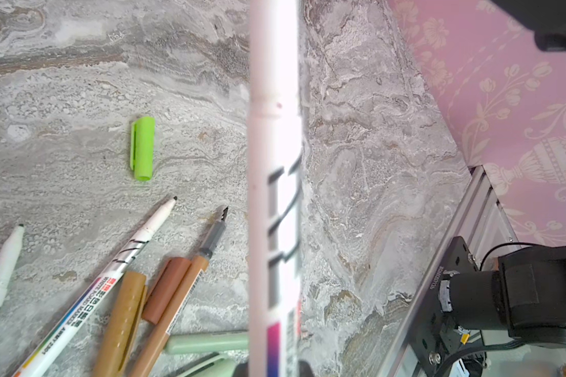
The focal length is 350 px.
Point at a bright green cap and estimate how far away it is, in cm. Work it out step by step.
Position in the image: (142, 148)
Endpoints: (140, 180), (143, 116)
Size in the image = √((143 - 140)² + (180 - 116)²) = 64 px
Actual size ≈ 4.2 cm
Distance from the camera = focal length · actual size / size in the image = 350 · 4.2 / 64 = 23.0 cm
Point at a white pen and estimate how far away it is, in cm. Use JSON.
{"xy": [274, 148], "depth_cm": 6.0}
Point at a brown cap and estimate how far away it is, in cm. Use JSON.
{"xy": [119, 328], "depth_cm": 19.6}
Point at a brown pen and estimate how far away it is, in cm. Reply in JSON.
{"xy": [166, 321], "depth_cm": 21.4}
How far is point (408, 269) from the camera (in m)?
0.411
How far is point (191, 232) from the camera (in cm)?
25.1
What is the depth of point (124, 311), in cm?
20.0
